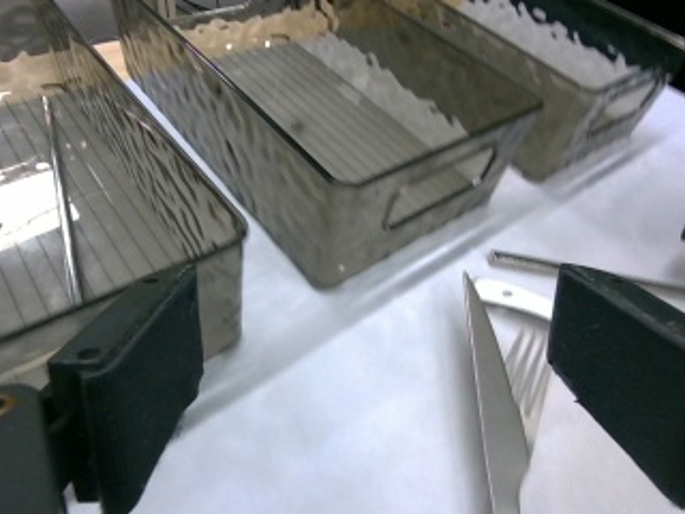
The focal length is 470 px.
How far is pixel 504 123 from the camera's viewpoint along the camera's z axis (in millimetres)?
245

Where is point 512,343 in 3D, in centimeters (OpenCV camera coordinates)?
(9.1, 4.6, 24.7)

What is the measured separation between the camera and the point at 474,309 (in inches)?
9.23

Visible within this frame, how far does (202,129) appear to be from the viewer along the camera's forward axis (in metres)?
0.282

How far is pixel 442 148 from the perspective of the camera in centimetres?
21.9

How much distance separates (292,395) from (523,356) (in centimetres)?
12.3

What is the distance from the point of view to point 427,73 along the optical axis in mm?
322

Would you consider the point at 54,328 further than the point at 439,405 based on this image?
No

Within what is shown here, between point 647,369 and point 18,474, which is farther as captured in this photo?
point 647,369

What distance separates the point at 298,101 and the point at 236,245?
22.8cm

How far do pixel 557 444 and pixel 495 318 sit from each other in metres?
0.069

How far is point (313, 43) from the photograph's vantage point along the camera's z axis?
0.407 metres

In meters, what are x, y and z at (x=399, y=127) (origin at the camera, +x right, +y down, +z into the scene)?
(0.044, -0.100, 0.359)

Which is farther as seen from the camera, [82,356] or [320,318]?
[320,318]

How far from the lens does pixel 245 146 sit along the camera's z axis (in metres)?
0.245

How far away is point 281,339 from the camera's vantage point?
22.8 centimetres

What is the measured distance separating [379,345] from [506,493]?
8.4 centimetres
